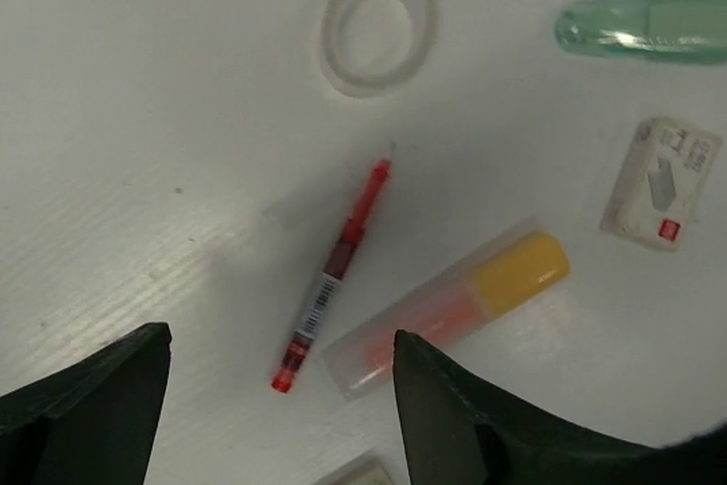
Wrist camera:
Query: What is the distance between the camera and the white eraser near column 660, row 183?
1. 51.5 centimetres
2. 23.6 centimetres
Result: 2
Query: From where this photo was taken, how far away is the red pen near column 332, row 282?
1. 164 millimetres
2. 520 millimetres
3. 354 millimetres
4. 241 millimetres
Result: 4
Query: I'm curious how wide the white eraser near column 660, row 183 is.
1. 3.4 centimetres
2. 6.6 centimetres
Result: 1
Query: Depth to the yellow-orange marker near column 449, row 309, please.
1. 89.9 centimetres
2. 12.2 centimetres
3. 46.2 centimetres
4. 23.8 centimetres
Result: 4
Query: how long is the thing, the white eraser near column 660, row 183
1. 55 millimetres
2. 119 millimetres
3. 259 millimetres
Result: 1
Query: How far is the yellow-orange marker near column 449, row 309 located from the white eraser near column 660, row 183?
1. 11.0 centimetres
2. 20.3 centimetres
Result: 1
